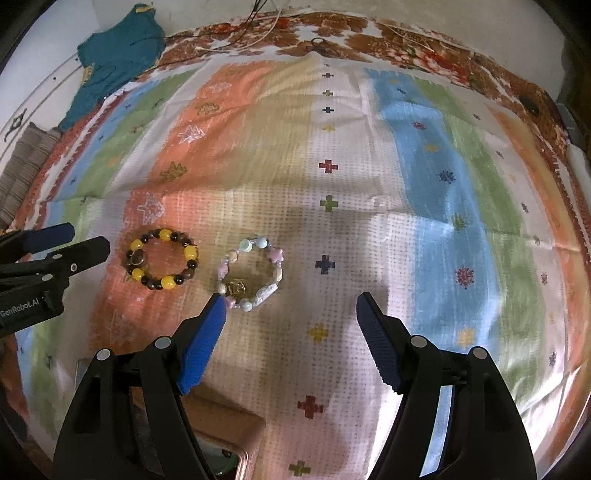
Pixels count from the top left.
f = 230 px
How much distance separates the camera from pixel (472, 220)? 19.5 centimetres
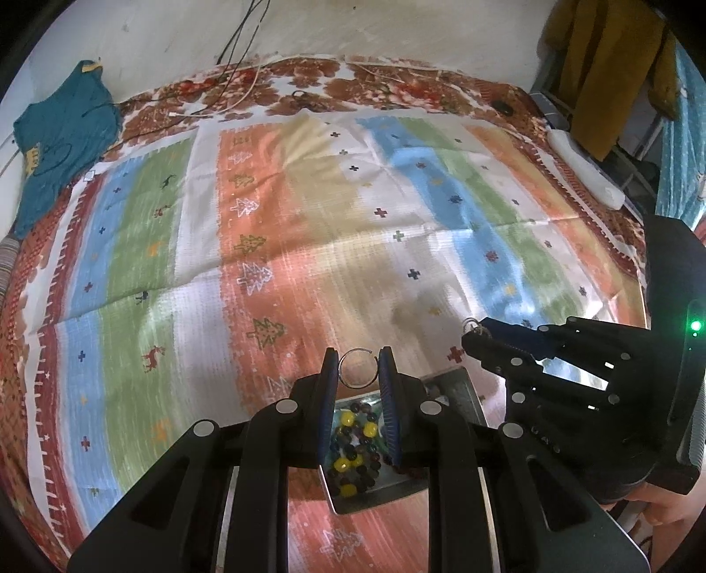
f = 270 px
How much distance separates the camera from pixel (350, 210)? 37.9 centimetres
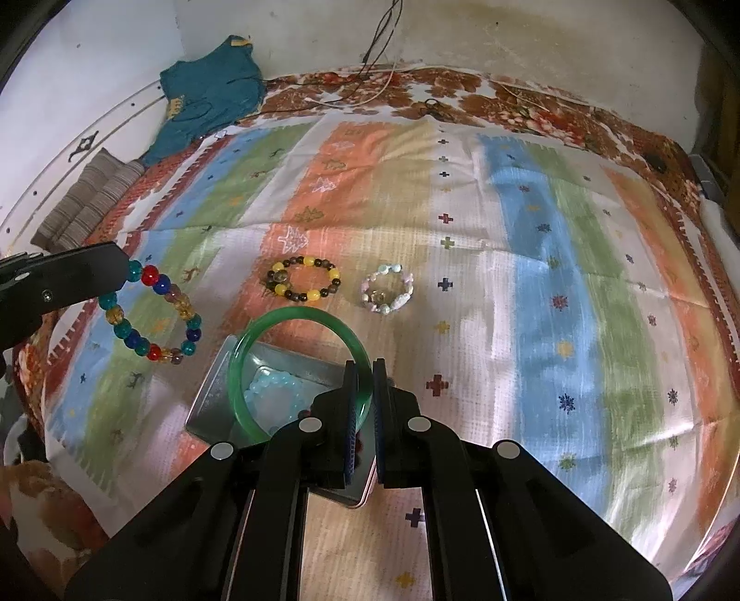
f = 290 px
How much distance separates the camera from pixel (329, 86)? 70.3 centimetres
